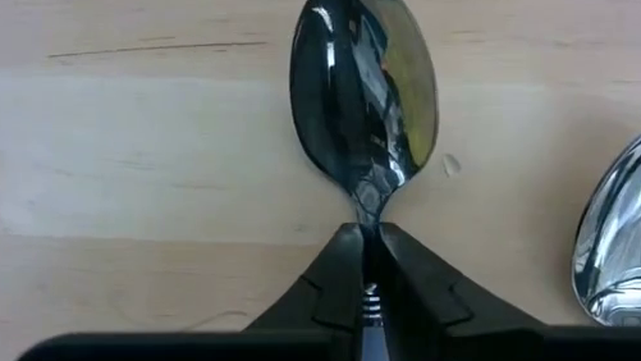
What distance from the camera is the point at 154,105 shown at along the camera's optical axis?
0.390 ft

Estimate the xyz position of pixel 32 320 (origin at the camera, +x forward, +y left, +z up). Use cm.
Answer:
(12.9, 8.8, -4.3)

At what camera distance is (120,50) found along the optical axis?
117 millimetres

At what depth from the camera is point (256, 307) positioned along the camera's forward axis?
125 millimetres

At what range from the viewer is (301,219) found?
0.397 feet

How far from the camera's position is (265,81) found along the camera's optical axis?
0.116 metres

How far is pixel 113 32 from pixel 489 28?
0.104m

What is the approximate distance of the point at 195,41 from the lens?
0.116m

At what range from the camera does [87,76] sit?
119 mm

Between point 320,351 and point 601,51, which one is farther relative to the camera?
point 601,51

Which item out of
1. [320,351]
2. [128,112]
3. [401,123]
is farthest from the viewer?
[128,112]

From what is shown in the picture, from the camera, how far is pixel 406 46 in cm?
9.8

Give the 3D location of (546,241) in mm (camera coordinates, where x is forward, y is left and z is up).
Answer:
(118, -66, -18)

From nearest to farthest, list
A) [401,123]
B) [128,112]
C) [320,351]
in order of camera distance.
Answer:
1. [320,351]
2. [401,123]
3. [128,112]

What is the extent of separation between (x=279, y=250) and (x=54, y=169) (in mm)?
69

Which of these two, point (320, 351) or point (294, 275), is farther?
point (294, 275)

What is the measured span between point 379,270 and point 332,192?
0.093 ft

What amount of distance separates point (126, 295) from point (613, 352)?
0.126 metres

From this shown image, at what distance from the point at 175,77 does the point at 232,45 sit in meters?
0.018

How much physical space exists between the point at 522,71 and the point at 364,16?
49 mm

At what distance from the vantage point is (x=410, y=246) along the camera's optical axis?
3.60 inches

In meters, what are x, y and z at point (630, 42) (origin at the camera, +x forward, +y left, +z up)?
(0.110, -0.085, 0.038)
